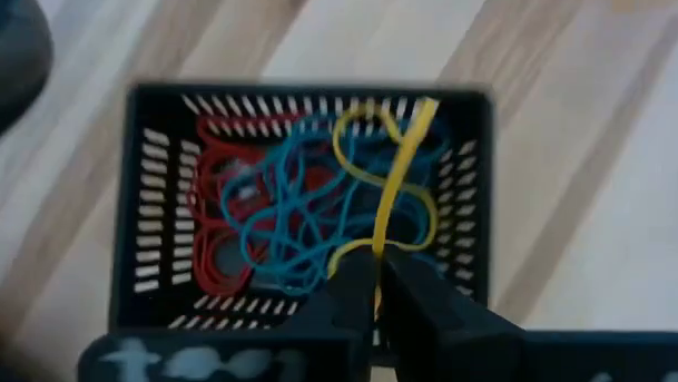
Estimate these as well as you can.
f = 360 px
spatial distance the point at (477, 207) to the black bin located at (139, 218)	146 millimeters
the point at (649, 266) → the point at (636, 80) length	102 millimeters
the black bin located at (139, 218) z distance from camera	162 millimeters
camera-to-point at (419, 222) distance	184 millimeters
